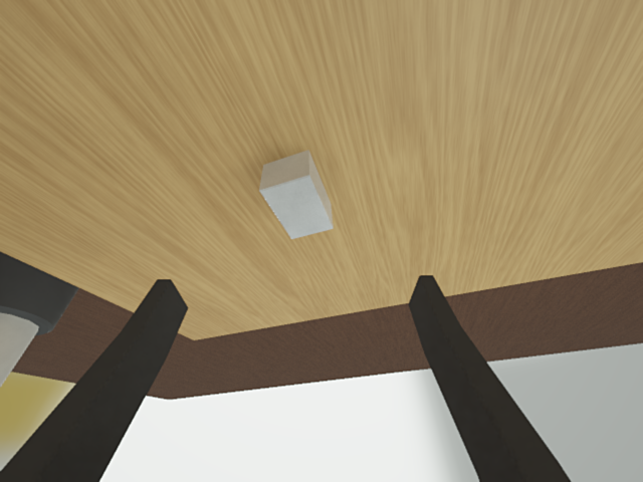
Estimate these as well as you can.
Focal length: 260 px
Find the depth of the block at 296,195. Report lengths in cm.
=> ~15.4 cm
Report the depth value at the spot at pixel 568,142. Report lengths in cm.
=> ~16.6 cm
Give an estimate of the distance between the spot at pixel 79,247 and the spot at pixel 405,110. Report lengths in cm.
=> ~28.3 cm
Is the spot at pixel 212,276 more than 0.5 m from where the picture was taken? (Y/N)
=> N
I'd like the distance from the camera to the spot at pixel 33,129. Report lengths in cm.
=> ~14.5 cm
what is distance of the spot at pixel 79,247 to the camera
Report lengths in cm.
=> ~22.4 cm
